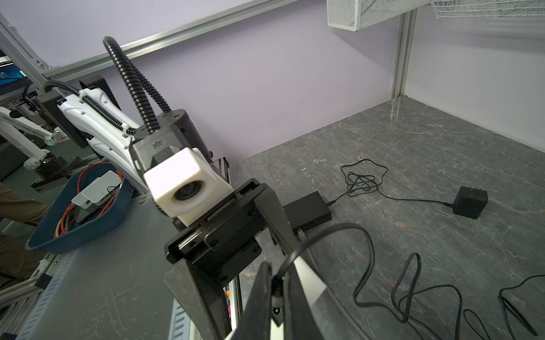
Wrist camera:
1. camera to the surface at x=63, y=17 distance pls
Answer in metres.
0.433 m.
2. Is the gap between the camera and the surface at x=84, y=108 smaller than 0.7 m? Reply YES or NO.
YES.
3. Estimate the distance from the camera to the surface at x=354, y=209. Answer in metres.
0.436 m.
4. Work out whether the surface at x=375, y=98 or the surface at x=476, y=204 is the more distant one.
The surface at x=375, y=98.
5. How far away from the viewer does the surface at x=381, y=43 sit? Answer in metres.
0.658 m.
